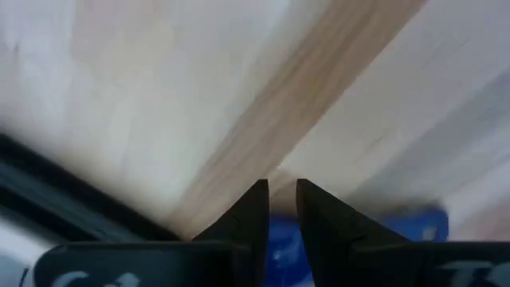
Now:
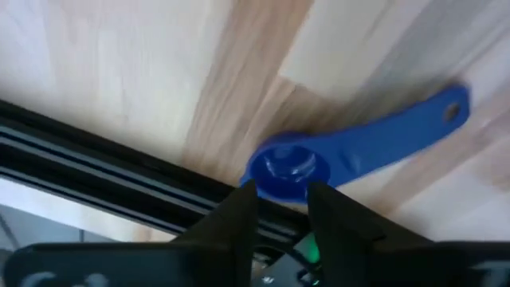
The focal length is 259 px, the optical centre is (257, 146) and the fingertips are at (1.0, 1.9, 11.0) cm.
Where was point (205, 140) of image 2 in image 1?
[195, 209]
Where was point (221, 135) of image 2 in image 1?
[211, 206]
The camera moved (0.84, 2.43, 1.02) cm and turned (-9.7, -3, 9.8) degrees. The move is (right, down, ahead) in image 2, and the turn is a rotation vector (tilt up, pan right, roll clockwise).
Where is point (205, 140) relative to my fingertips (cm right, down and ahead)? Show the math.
Match in image 1: (195, 209)
Lens distortion: small
Corrected for the turn = (195, 209) rotated by (9.7, 3, -9.8) degrees = (218, 172)
Shift in y = 172 - 140 = 32 px
Pixels from centre = 172 - 146 = 26 px
Depth = (focal length * move down - pixels from centre * move ahead) / shift = (259 * 2.43 - 26 * 1.02) / 32 = (629.37 - 26.52) / 32 = 602.85 / 32 = 18.8 cm
Right of the camera = (x - centre x) * depth / focal length = (205 - 257) * 18.8 / 259 = -3.8 cm
Down from the camera = (y - centre y) * depth / focal length = (140 - 146) * 18.8 / 259 = -0.4 cm
Offset = (right, down, depth) - fingertips = (-3.8, -0.4, 18.8) - (1.0, 1.9, 11.0) = (-4.8, -2.3, 7.8) cm
Would closing now pinch that exact spot? no
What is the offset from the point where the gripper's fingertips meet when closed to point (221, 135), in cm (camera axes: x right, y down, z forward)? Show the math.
Match in image 1: (211, 206)
Lens distortion: small
Corrected for the turn = (211, 206) rotated by (9.7, 3, -9.8) degrees = (233, 167)
Shift in y = 167 - 135 = 32 px
Pixels from centre = 167 - 146 = 21 px
Depth = (focal length * move down - pixels from centre * move ahead) / shift = (259 * 2.43 - 21 * 1.02) / 32 = (629.37 - 21.42) / 32 = 607.95 / 32 = 19.0 cm
Right of the camera = (x - centre x) * depth / focal length = (221 - 257) * 19.0 / 259 = -2.6 cm
Down from the camera = (y - centre y) * depth / focal length = (135 - 146) * 19.0 / 259 = -0.8 cm
Offset = (right, down, depth) - fingertips = (-2.6, -0.8, 19.0) - (1.0, 1.9, 11.0) = (-3.6, -2.7, 8.0) cm
Would closing now pinch that exact spot? no
